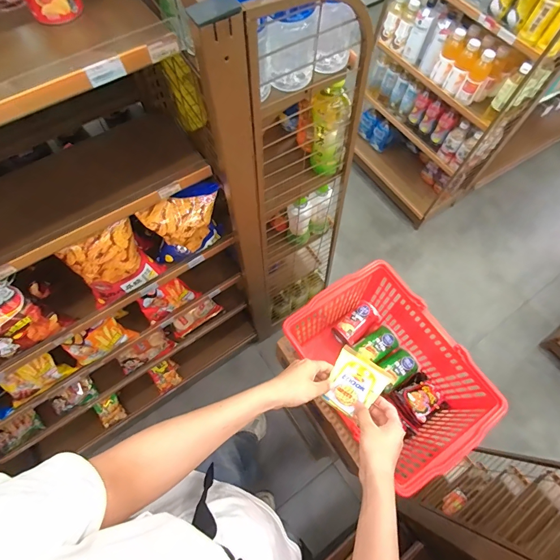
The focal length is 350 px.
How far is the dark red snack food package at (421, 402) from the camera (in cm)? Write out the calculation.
Edges: (399, 385), (426, 422)
Real size ≈ 11.3 cm
Apparent size = √((426 - 399)² + (422 - 385)²) = 46 px
Depth = focal length · real size / apparent size = 350 · 11.3 / 46 = 86.0 cm
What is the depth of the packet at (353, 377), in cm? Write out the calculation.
Edges: (369, 360), (337, 410)
Real size ≈ 10.3 cm
Apparent size = √((369 - 337)² + (410 - 360)²) = 59 px
Depth = focal length · real size / apparent size = 350 · 10.3 / 59 = 61.1 cm
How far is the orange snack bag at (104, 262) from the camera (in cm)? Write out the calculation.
Edges: (63, 262), (129, 219)
Real size ≈ 16.2 cm
Apparent size = √((129 - 63)² + (262 - 219)²) = 79 px
Depth = focal length · real size / apparent size = 350 · 16.2 / 79 = 71.8 cm
